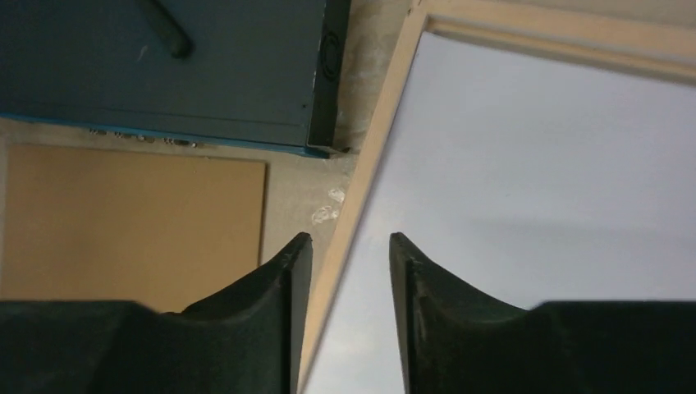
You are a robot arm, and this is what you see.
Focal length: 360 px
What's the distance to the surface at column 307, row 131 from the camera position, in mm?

263

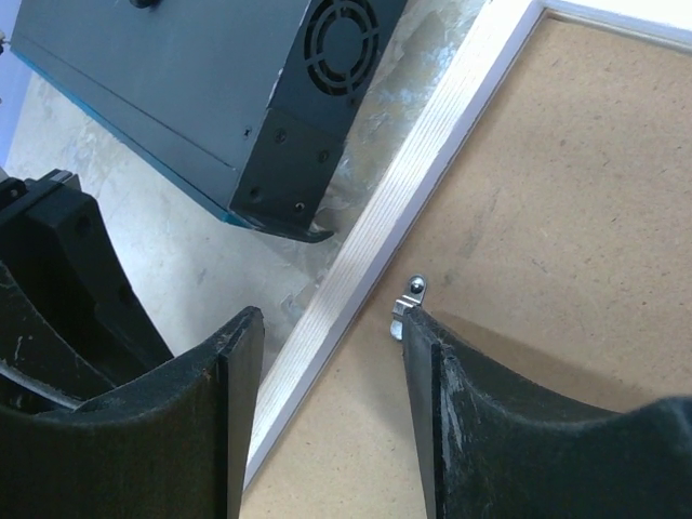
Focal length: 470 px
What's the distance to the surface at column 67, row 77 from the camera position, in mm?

317

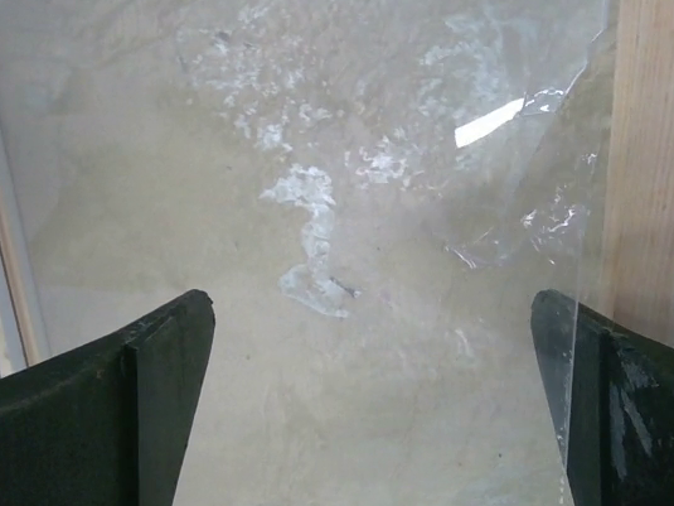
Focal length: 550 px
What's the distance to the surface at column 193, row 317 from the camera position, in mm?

136

